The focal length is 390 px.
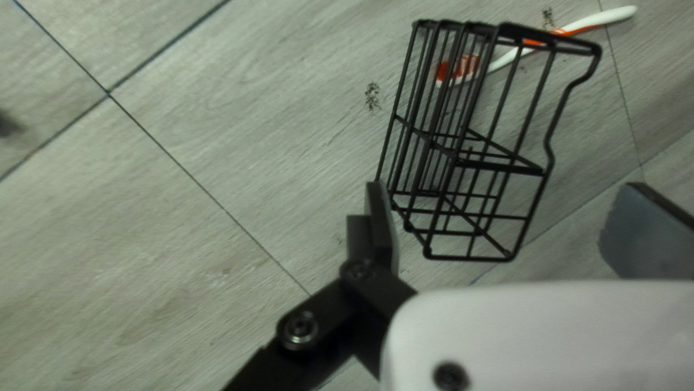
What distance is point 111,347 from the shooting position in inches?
11.99

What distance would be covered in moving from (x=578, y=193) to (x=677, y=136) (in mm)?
103

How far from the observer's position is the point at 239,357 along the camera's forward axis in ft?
1.11

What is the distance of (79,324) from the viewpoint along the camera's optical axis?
0.29 meters

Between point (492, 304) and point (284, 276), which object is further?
point (284, 276)

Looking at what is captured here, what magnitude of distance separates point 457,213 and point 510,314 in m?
0.21

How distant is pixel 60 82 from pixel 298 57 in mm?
138

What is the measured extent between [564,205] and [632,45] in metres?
0.14

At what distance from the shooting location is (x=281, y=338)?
9.5 centimetres

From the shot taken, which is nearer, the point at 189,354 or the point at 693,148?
the point at 189,354

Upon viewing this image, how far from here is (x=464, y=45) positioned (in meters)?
0.26

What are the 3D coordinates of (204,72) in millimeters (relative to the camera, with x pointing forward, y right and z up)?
(239, -84, 73)

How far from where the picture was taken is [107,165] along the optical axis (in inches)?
9.78

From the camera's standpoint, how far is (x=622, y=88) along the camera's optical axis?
0.32 m

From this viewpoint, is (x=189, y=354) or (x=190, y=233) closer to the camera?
(x=190, y=233)

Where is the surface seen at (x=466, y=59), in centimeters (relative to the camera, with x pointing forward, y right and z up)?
(26.7, 8.5, 9.1)

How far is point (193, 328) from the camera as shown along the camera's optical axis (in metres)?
0.32

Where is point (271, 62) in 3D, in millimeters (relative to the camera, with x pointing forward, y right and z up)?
(246, -44, 82)

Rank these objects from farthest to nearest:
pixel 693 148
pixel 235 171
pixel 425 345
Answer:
pixel 693 148
pixel 235 171
pixel 425 345

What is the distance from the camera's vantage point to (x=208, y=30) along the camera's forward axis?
0.23m

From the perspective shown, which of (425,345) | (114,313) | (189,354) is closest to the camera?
(425,345)

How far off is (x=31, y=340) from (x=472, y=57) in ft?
1.24

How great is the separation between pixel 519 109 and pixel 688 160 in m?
0.20
